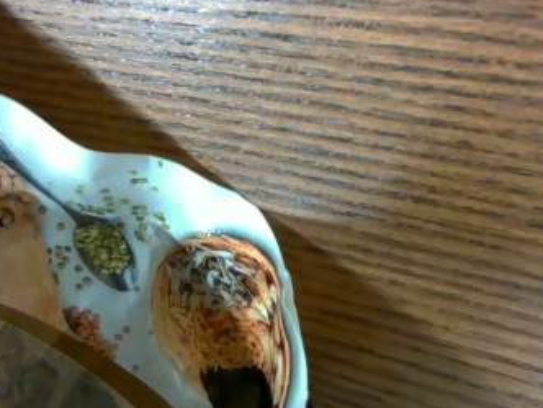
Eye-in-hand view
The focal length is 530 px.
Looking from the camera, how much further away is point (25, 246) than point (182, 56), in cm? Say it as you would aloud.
two centimetres
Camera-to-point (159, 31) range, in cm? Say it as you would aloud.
seven centimetres
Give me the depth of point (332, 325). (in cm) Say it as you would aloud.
eight centimetres
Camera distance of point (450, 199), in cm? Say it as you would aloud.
seven centimetres
